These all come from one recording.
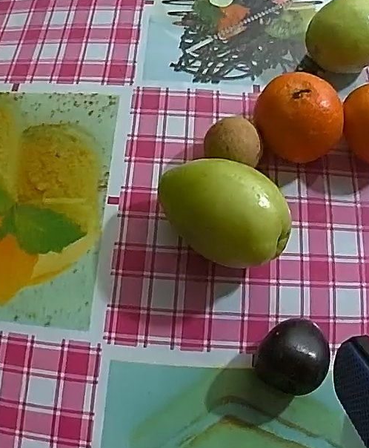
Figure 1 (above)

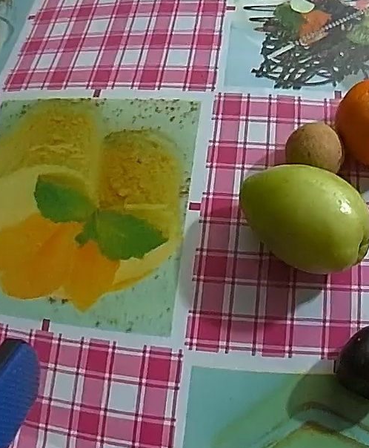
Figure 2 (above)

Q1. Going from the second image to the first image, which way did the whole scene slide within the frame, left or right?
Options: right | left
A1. left

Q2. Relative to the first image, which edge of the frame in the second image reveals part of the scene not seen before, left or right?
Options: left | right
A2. left

